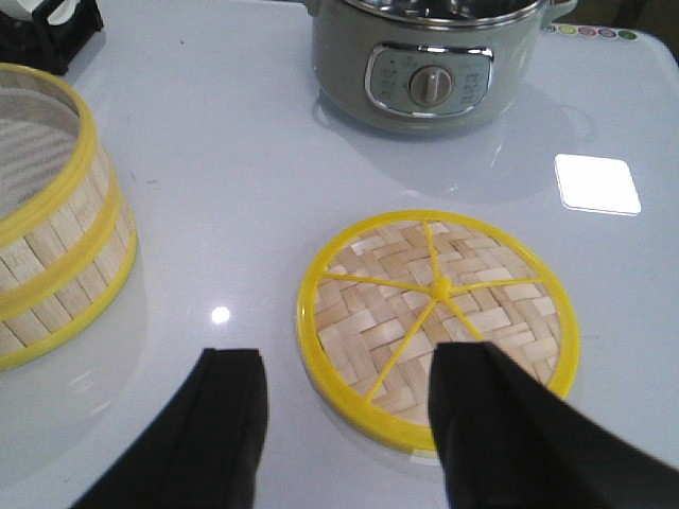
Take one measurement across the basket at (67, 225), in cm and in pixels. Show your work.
True span ≈ 19.3 cm
Edges: (68, 86), (68, 338)
Span in the image = 338 - 86 = 252 px
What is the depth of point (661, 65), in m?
0.681
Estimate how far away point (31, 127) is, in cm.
42.5
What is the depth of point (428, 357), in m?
0.373
